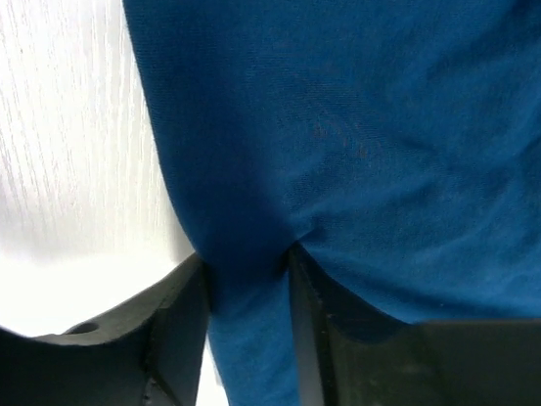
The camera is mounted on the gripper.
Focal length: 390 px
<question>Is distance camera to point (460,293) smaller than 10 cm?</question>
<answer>Nope.</answer>
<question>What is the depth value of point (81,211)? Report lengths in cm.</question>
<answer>12.4 cm.</answer>
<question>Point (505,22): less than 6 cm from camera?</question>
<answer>Nope.</answer>
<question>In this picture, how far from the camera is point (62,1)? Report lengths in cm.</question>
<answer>9.4 cm.</answer>
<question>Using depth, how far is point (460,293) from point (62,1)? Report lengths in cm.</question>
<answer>19.1 cm.</answer>
